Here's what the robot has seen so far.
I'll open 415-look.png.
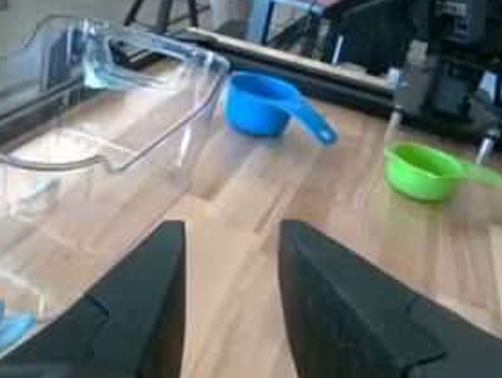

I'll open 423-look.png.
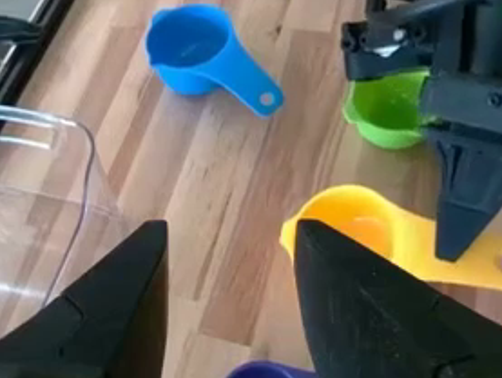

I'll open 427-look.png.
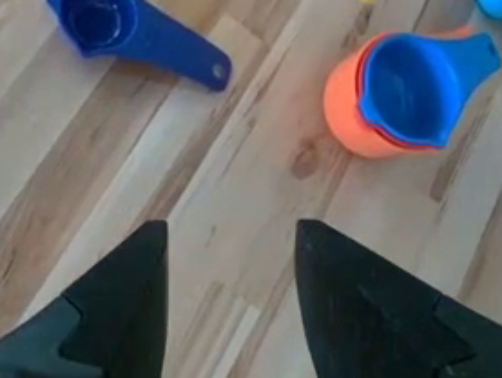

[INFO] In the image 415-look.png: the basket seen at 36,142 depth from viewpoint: 50.6 centimeters
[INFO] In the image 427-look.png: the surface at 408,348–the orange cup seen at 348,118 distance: 34.2 centimeters
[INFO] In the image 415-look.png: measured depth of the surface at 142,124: 58.5 centimeters
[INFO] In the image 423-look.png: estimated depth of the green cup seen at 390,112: 46.0 centimeters
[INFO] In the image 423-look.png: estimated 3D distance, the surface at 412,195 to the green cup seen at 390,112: 6.7 centimeters
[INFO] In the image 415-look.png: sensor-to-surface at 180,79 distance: 73.3 centimeters
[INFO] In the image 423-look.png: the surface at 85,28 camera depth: 58.5 centimeters
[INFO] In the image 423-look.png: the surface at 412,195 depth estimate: 44.1 centimeters
